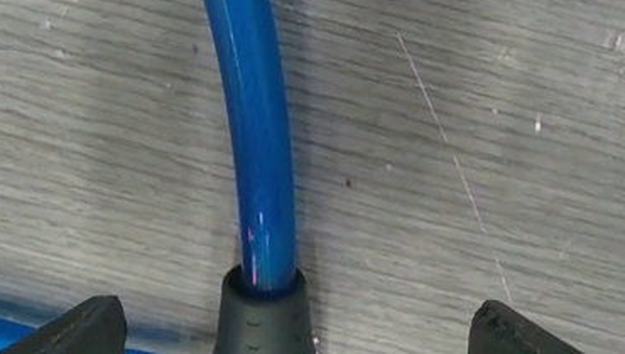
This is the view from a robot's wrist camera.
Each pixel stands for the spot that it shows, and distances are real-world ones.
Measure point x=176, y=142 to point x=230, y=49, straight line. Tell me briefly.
About 3 cm apart.

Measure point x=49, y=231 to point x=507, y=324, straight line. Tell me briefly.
About 12 cm apart.

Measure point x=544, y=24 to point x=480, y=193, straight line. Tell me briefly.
About 4 cm apart.

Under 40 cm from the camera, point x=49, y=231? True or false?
True.

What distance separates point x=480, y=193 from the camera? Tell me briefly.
Maybe 16 cm.

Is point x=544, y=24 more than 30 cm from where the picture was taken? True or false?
False.

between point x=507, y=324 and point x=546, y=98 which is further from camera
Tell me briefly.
Point x=546, y=98 is deeper.

